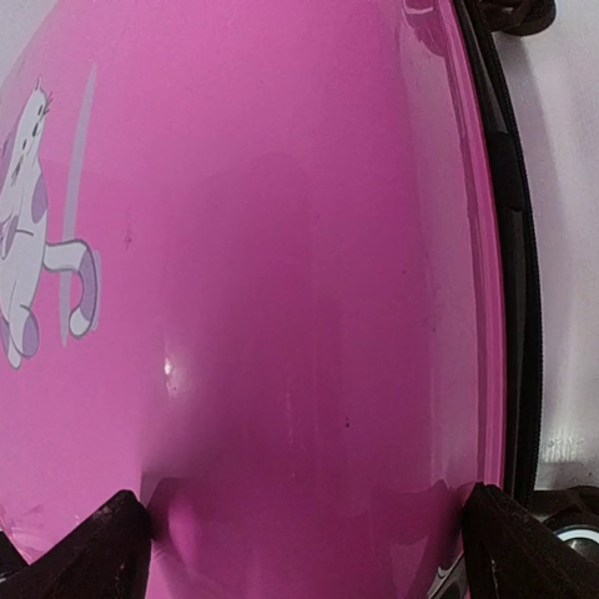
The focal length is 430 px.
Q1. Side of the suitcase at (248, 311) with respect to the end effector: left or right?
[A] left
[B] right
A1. [A] left

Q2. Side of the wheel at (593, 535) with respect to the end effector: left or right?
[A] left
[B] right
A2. [B] right

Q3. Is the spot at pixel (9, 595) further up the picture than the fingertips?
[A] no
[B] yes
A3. [A] no

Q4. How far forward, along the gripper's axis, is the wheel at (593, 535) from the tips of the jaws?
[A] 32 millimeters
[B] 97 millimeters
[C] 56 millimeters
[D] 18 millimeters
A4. [A] 32 millimeters

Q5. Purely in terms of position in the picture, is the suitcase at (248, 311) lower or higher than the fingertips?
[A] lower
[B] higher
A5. [B] higher

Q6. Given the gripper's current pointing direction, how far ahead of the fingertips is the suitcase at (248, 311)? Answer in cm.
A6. 1.0 centimeters

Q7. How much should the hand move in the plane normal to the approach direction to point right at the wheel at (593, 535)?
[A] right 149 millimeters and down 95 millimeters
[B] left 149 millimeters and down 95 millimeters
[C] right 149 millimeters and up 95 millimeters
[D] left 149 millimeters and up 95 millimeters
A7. [A] right 149 millimeters and down 95 millimeters

